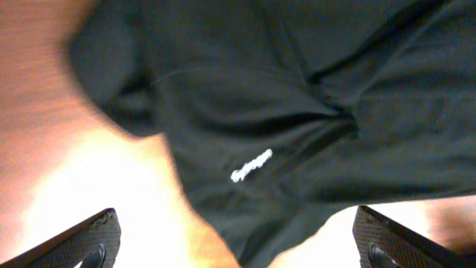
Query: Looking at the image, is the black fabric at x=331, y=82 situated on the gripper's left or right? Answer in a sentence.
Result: The lateral correction needed for the black fabric at x=331, y=82 is to the right.
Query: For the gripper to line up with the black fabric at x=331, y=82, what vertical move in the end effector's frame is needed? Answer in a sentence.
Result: In the wrist camera image, the vertical offset of the black fabric at x=331, y=82 from the gripper's pointing line is 1.3 centimetres up.
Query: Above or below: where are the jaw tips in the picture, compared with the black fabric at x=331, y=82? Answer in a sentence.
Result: In the picture, the jaw tips are below the black fabric at x=331, y=82.
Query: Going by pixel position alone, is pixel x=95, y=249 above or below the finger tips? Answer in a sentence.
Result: Pixel x=95, y=249 appears below the finger tips in the photo.
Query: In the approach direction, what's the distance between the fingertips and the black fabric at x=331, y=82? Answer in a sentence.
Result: In the gripper's forward direction, the gap from the tips to the black fabric at x=331, y=82 measures 17.0 centimetres.
